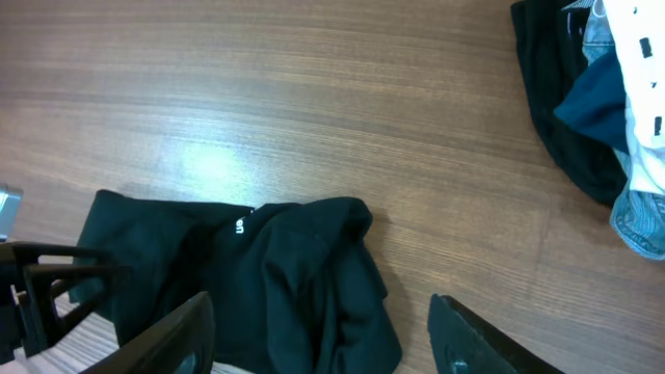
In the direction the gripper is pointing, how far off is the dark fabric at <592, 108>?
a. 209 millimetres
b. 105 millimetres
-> a
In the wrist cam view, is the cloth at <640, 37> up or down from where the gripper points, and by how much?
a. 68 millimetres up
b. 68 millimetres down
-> a
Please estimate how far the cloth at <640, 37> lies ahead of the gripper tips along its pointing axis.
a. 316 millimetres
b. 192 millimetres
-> b
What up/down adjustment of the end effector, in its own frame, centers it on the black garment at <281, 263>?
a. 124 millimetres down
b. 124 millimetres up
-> a
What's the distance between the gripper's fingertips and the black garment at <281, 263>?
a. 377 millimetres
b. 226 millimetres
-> b
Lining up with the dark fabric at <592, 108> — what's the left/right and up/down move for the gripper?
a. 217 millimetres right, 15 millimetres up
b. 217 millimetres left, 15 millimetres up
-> a
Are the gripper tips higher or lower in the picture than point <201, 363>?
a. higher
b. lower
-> a
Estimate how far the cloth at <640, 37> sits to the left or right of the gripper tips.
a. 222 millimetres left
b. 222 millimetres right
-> b
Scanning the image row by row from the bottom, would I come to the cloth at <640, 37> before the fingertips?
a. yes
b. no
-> b
